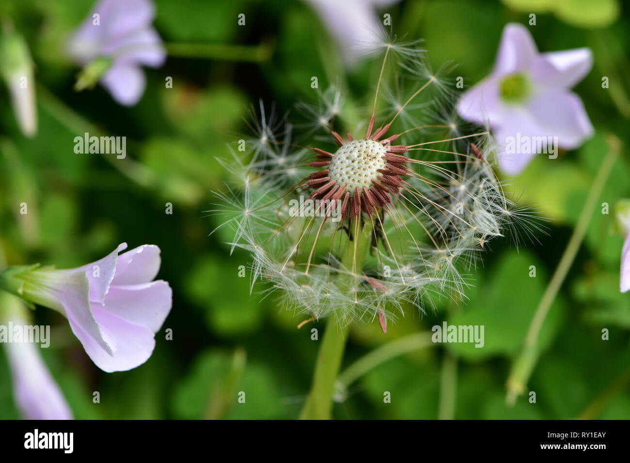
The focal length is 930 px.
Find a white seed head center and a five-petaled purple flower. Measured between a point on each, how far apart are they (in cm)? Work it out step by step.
White seed head center: pixel (357, 163), depth ≈ 11.1 cm
Five-petaled purple flower: pixel (106, 303), depth ≈ 12.0 cm
Offset across the image ≈ 3.6 cm
Depth offset = 12.0 − 11.1 = 0.9 cm
Total distance = √(offset across the image² + depth offset²) = √(3.6² + 0.9²) = 3.7 cm
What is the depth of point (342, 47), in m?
0.175
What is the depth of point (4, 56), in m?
0.152
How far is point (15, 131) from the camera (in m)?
0.180
